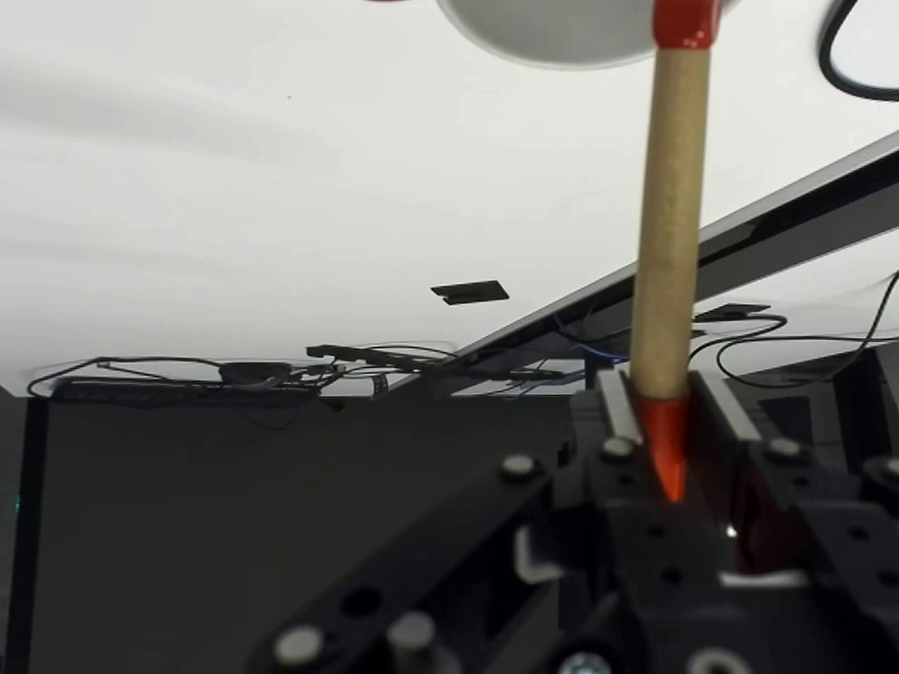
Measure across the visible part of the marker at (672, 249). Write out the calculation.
Actual span ≈ 1.3 cm
Opposite edges: (639, 247), (698, 251)
Span in the image = √((698 - 639)² + (251 - 247)²) = 59 px
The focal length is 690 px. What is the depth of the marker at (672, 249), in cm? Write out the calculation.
Distance = focal length × actual span / span in the image = 690 × 1.3 / 59 = 15.2 cm
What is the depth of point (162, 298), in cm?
72.2
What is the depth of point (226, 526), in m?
1.41
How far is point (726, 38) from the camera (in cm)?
35.6
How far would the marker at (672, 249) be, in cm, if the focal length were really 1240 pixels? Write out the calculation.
Distance = focal length × actual span / span in the image = 1240 × 1.3 / 59 = 27.3 cm
